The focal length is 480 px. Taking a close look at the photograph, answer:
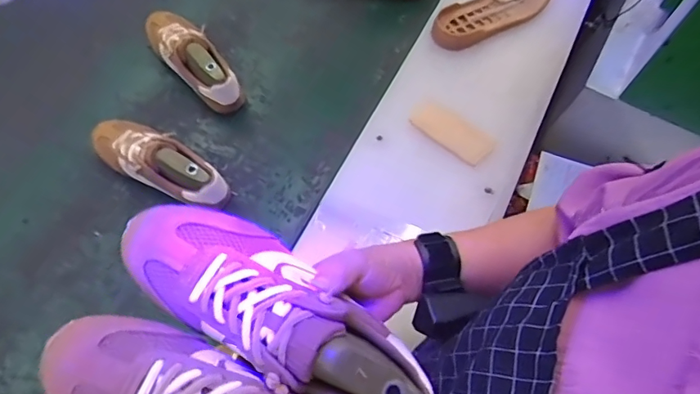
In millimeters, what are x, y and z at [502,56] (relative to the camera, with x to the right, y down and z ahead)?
(285, -262, 904)

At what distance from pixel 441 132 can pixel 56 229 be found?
610 millimetres

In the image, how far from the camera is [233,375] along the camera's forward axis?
318mm

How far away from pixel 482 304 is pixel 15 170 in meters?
0.744

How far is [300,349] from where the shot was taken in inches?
12.41

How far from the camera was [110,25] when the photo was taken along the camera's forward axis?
853 mm

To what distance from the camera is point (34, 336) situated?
0.670 m

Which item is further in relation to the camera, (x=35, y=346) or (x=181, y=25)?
(x=181, y=25)

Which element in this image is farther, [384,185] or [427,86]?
[427,86]

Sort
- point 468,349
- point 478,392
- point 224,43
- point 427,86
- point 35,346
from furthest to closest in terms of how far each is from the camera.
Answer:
1. point 224,43
2. point 427,86
3. point 35,346
4. point 468,349
5. point 478,392

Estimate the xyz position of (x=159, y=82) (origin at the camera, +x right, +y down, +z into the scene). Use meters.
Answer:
(-0.347, -0.209, 0.878)

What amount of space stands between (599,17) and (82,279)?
1.237m

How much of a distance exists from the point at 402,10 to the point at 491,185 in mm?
433

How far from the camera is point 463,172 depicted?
2.414 feet

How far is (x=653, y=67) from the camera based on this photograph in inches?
31.83

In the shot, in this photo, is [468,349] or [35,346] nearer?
[468,349]

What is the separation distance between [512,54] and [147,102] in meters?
0.673

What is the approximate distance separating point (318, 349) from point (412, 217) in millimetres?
400

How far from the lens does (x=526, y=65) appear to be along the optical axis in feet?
2.929

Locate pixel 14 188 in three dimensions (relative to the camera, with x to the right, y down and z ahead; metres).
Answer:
(-0.527, -0.013, 0.758)

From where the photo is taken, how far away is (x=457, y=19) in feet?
2.800

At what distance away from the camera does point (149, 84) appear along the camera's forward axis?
866mm

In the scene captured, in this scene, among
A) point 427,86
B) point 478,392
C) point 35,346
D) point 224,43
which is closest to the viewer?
point 478,392
